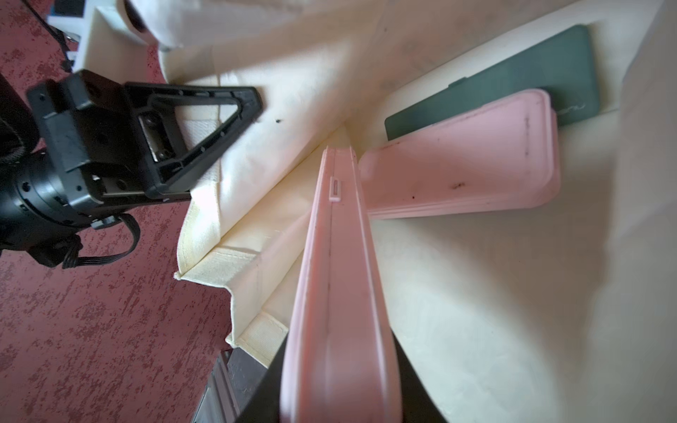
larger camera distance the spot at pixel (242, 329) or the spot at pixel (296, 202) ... the spot at pixel (296, 202)
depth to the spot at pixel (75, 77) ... 0.129 metres
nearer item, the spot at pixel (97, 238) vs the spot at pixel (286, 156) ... the spot at pixel (286, 156)
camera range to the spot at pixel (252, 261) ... 0.188 metres
